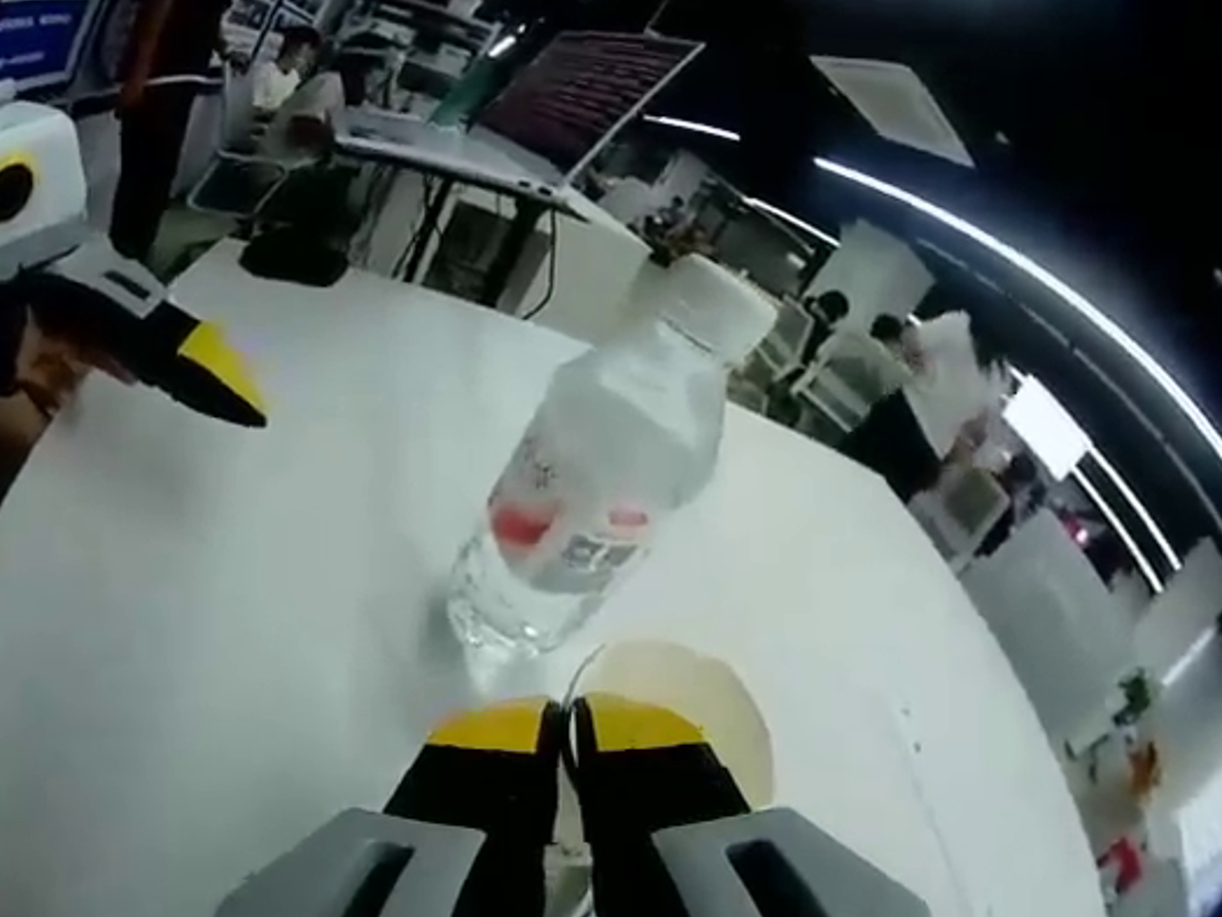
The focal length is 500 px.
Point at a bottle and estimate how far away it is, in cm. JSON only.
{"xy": [619, 446], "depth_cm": 13.8}
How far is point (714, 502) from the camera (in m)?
0.422
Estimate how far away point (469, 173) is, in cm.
39.6
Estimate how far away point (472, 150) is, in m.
0.452
